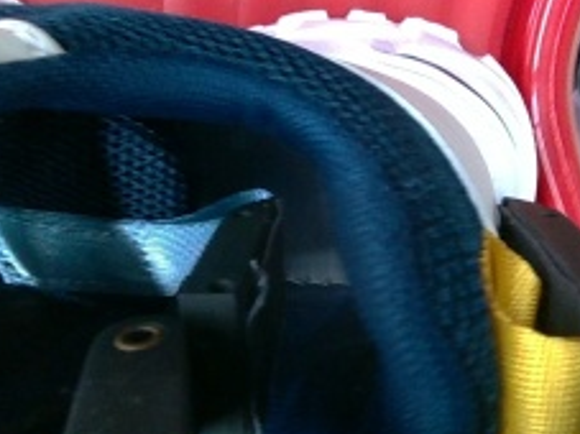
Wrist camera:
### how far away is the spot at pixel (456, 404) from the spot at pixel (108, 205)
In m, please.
0.070 m

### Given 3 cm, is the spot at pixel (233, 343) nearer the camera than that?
no

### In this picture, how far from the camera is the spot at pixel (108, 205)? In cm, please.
10.5 cm

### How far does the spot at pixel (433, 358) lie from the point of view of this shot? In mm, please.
73 mm

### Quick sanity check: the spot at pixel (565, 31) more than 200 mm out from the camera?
no

